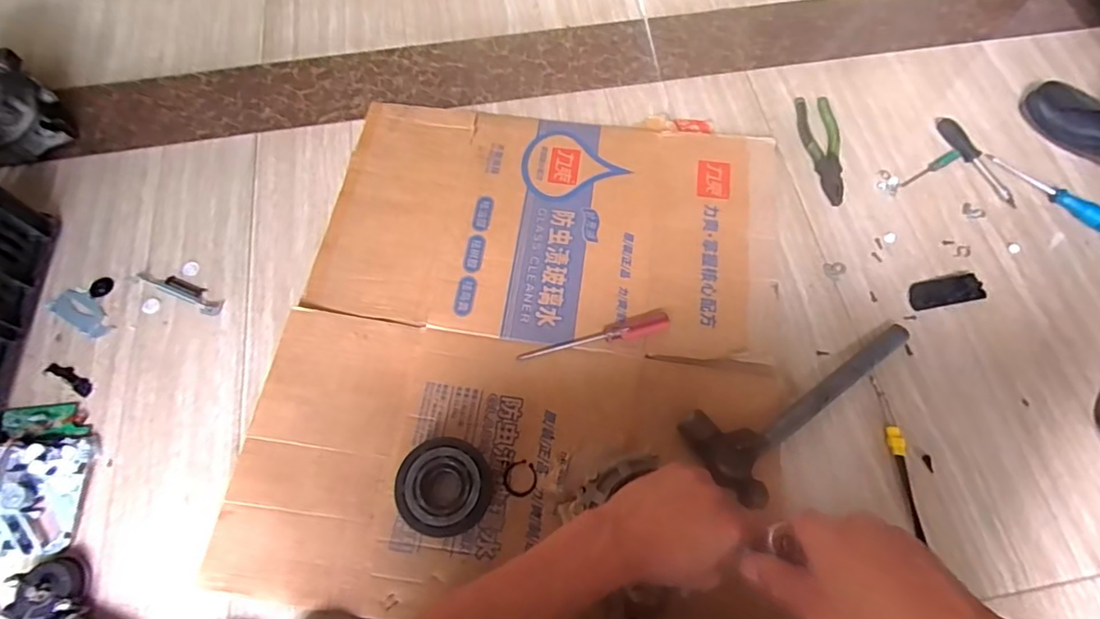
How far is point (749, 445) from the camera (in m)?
0.63
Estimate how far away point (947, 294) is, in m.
0.73
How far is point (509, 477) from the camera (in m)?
0.62
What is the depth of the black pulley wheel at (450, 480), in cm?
59.9
